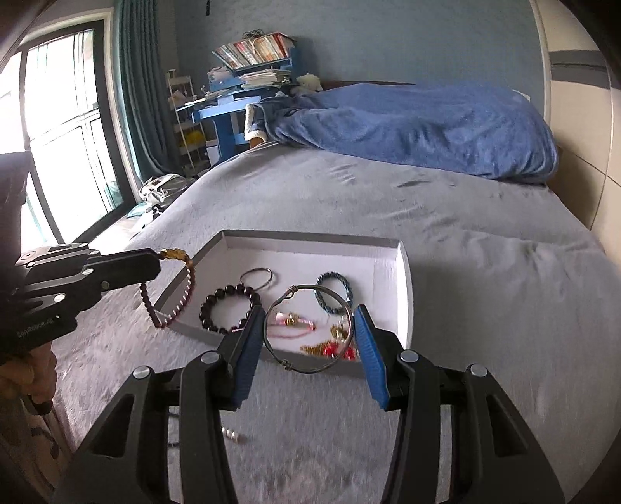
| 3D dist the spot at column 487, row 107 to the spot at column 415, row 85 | 43.6 centimetres |
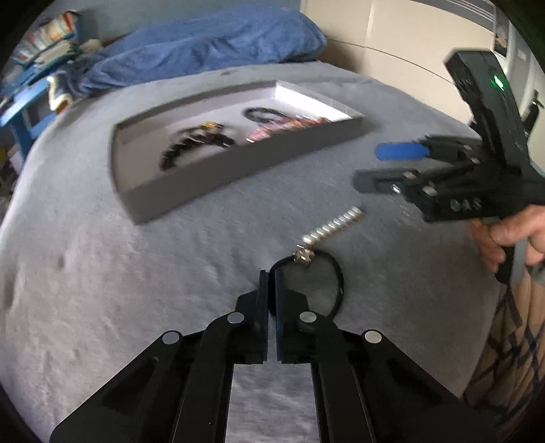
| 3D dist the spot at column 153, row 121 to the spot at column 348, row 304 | 31.8 centimetres |
